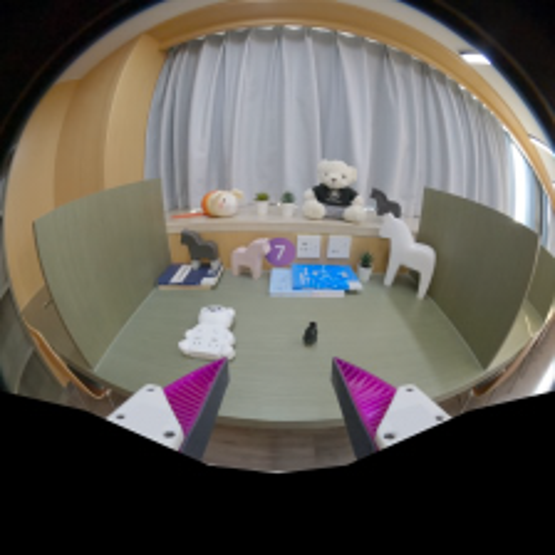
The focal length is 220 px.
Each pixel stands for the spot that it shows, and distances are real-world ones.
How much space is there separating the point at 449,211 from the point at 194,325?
0.87m

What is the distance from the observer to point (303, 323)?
1.865 ft

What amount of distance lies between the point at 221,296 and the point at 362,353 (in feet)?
1.50

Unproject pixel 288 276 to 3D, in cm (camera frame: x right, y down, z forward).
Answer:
(3.8, -0.2, 77.1)

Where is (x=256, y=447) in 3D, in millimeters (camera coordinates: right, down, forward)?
(-106, 842, 815)

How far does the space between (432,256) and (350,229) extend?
0.32 m

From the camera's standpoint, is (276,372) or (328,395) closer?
(328,395)

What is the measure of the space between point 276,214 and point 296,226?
0.525 feet

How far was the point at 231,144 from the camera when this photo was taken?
910 mm

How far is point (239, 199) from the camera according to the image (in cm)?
83.3

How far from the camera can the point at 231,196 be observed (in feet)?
2.61

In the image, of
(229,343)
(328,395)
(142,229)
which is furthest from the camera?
(142,229)

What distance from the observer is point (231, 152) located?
0.92 m

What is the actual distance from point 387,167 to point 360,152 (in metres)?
0.25

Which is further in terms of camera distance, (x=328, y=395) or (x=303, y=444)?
(x=303, y=444)

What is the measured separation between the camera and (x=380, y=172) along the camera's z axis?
3.429ft

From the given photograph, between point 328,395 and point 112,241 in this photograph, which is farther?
point 112,241

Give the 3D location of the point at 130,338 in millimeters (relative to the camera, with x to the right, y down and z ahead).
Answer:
(-410, 170, 480)

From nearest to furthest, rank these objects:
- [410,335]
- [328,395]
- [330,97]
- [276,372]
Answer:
1. [328,395]
2. [276,372]
3. [410,335]
4. [330,97]

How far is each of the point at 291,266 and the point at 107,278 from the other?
0.64 m

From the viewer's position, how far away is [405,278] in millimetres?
795

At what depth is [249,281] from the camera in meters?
0.77

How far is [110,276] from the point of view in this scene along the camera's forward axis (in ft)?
1.51
